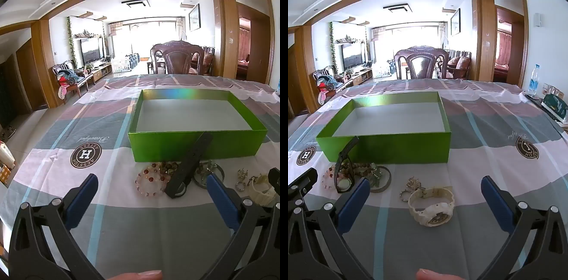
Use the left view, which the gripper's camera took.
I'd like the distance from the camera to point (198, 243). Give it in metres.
0.13 metres
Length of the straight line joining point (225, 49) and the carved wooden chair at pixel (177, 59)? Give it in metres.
1.48 metres
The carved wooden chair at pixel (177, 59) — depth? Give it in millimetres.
913 millimetres
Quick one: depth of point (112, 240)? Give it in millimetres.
149 millimetres
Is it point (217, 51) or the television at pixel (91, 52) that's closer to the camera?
point (217, 51)
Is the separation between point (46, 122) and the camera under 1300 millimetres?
no
